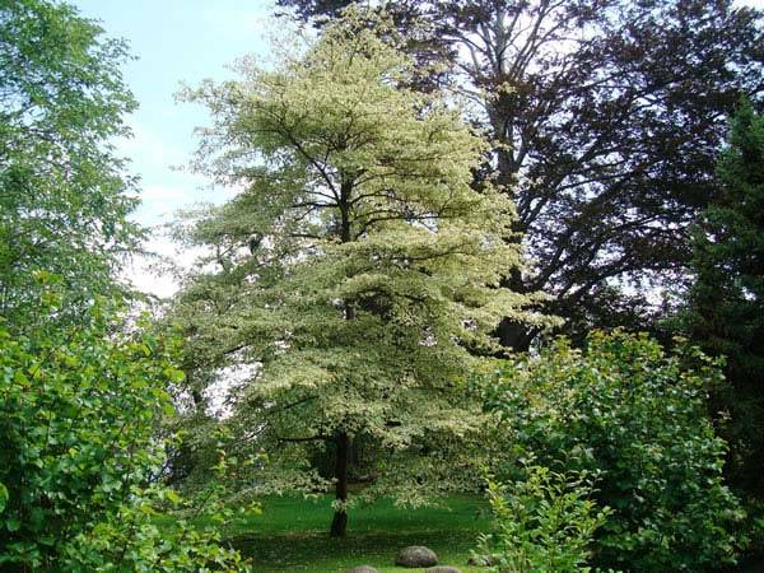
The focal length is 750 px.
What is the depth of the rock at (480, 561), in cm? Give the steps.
Edge pixels: (467, 561), (497, 560)
Real size ≈ 18.0 cm
Size in pixels = √((497 - 467)² + (561 - 560)²) = 30 px
Distance from the camera = focal length · real size / size in pixels = 750 · 18.0 / 30 = 450.0 cm
